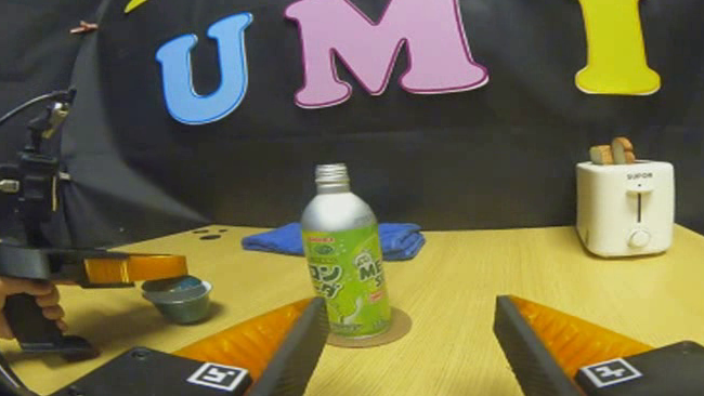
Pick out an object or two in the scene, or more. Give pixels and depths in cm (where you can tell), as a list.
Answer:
- white toaster (625, 207): 30.2 cm
- folded blue towel (394, 238): 49.0 cm
- round coaster (385, 338): 25.9 cm
- teacup (182, 301)

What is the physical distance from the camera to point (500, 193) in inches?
21.12

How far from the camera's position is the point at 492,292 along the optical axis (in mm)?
314

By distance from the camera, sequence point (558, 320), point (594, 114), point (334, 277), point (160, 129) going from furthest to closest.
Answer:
point (160, 129) > point (594, 114) > point (334, 277) > point (558, 320)

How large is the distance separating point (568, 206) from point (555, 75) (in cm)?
27.2

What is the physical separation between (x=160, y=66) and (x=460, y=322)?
2.881 feet

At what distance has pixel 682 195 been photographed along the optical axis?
0.379 m

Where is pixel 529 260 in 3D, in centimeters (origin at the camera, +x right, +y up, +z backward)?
(23.1, -9.6, -38.1)

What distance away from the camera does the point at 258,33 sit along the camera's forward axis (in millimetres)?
567

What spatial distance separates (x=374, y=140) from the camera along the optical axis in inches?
22.73

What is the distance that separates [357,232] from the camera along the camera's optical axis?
0.247 metres

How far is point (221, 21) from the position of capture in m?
0.578

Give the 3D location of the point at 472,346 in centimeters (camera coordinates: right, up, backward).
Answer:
(9.2, -13.8, -22.5)

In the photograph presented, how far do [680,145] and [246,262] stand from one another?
0.846 meters

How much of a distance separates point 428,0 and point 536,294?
54.8 centimetres

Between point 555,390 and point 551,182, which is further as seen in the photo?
point 551,182

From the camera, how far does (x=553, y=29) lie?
411 mm

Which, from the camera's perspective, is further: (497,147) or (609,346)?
(497,147)
